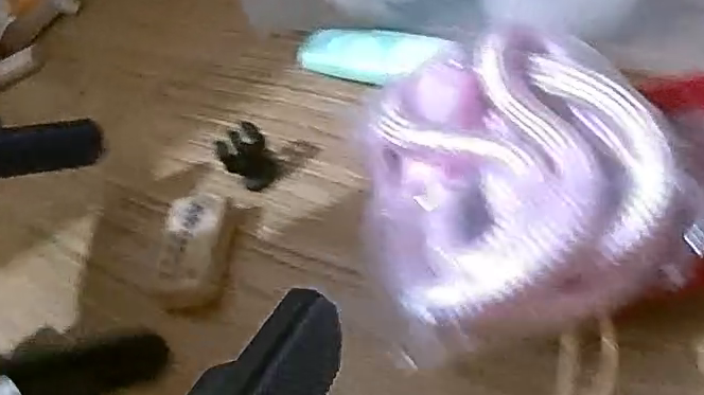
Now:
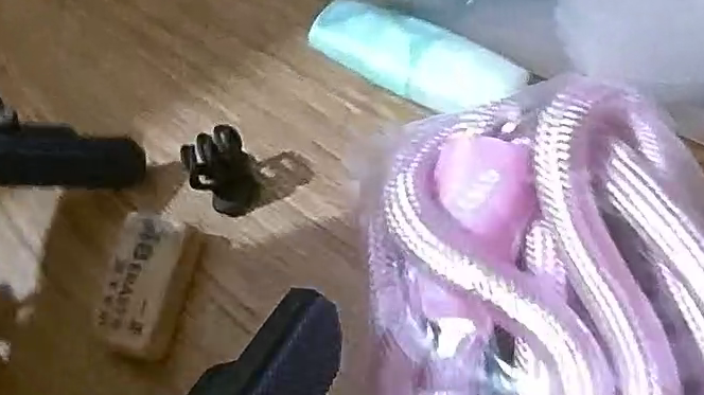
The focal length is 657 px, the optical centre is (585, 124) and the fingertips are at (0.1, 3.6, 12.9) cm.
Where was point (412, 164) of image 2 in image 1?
[392, 95]
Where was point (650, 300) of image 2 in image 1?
[571, 126]
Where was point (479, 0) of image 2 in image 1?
[428, 11]
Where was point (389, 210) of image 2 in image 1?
[382, 127]
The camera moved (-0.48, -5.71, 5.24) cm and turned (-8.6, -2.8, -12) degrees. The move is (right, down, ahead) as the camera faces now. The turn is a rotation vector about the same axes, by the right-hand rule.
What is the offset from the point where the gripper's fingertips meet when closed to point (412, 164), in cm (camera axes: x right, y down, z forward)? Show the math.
Match in image 1: (392, 95)
Lens distortion: small
Corrected for the turn = (392, 95) rotated by (8.6, 2.8, 12) degrees = (443, -40)
Disparity in y = -40 − 164 = -204 px
Pixels from centre = -40 − 124 = -164 px
Depth = (focal length × move down − pixels from centre × move ahead) / disparity = (657 × (-5.71) − (-164) × 5.24) / (-204) = (-3751.47 − (-859.36)) / (-204) = -2892.11 / (-204) = 14.2 cm
Right of the camera = (x − centre x) × depth / focal length = (412 − 585) × 14.2 / 657 = -3.7 cm
Down from the camera = (y − centre y) × depth / focal length = (164 − 124) × 14.2 / 657 = 0.9 cm
Offset = (right, down, depth) − fingertips = (-3.7, 0.9, 14.2) − (0.1, 3.6, 12.9) = (-3.8, -2.7, 1.3) cm
Is that point where the fingertips would close? no
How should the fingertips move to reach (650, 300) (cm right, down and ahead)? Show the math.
Match in image 1: (571, 126)
Lens distortion: small
Corrected for the turn = (571, 126) rotated by (8.6, 2.8, 12) degrees = (613, 28)
Disparity in y = 28 − 300 = -272 px
Pixels from centre = 28 − 124 = -96 px
Depth = (focal length × move down − pixels from centre × move ahead) / disparity = (657 × (-5.71) − (-96) × 5.24) / (-272) = (-3751.47 − (-503.04)) / (-272) = -3248.43 / (-272) = 11.9 cm
Right of the camera = (x − centre x) × depth / focal length = (650 − 585) × 11.9 / 657 = 1.2 cm
Down from the camera = (y − centre y) × depth / focal length = (300 − 124) × 11.9 / 657 = 3.2 cm
Offset = (right, down, depth) − fingertips = (1.2, 3.2, 11.9) − (0.1, 3.6, 12.9) = (1.1, -0.4, -1.0) cm
Is that point where the fingertips would close? yes
